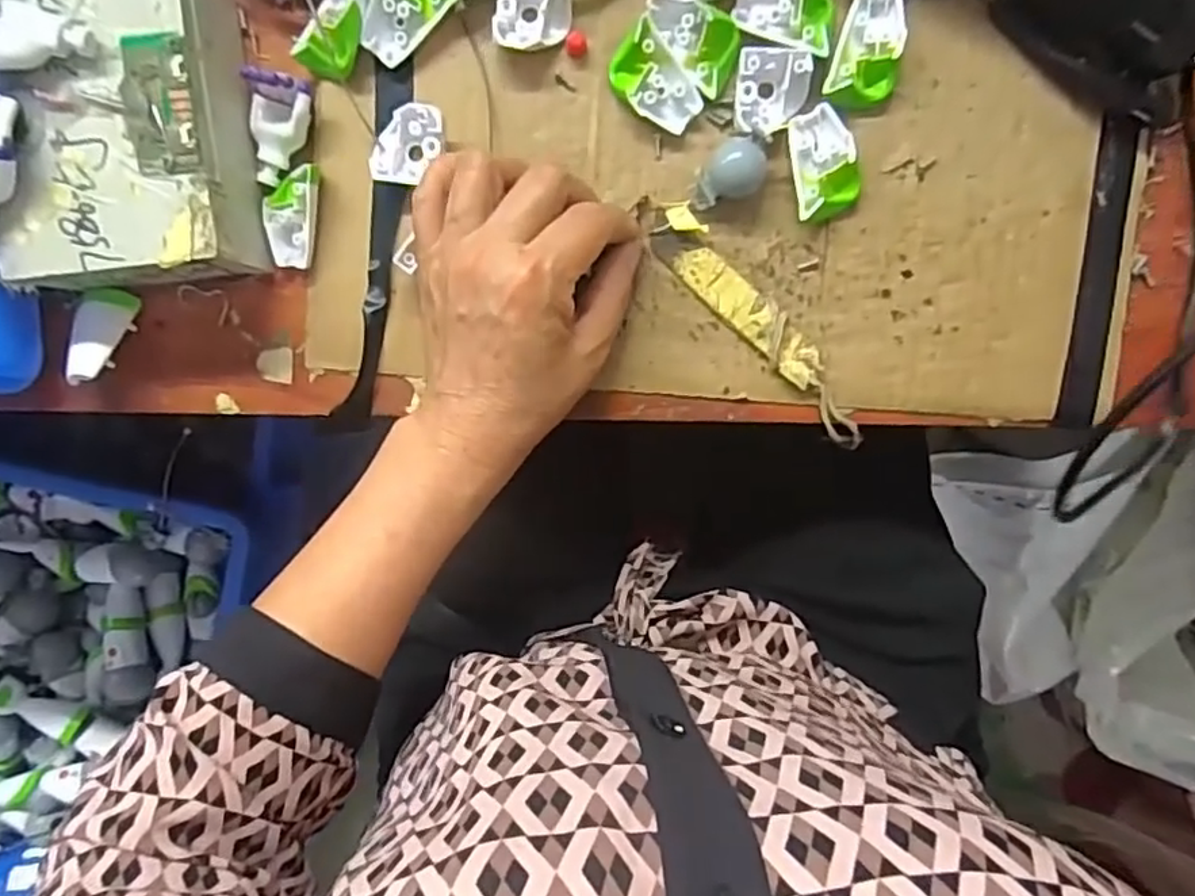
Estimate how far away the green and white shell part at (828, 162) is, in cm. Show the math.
Endpoints: (816, 104), (834, 218)
Physical size ≈ 5.0 cm
Apparent size = √((834 − 816)² + (218 − 104)²) = 115 px
Focal length ≈ 760 px
Distance from the camera = focal length × physical size ÷ apparent size = 760 × 5.0 ÷ 115 = 33.0 cm
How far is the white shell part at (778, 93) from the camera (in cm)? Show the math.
Endpoints: (768, 46), (768, 142)
Physical size ≈ 4.1 cm
Apparent size = 142 − 46 = 96 px
Distance from the camera = focal length × physical size ÷ apparent size = 760 × 4.1 ÷ 96 = 32.5 cm
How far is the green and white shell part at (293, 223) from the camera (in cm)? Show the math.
Endpoints: (304, 163), (297, 271)
Physical size ≈ 4.8 cm
Apparent size = √((304 − 297)² + (271 − 163)²) = 108 px
Distance from the camera = focal length × physical size ÷ apparent size = 760 × 4.8 ÷ 108 = 33.8 cm
